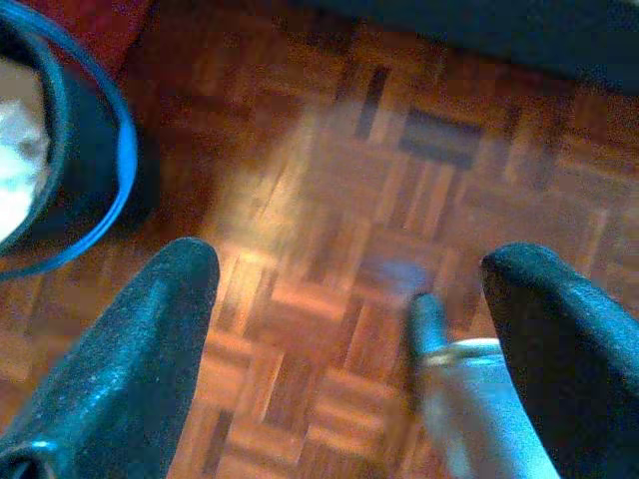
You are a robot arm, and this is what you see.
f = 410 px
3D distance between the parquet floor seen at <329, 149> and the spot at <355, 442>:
0.481 meters.
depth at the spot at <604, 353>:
0.061 meters.
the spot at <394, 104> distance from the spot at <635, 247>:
0.443 meters.
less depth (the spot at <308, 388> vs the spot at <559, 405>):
The spot at <559, 405>.
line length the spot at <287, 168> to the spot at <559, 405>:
0.626 meters.
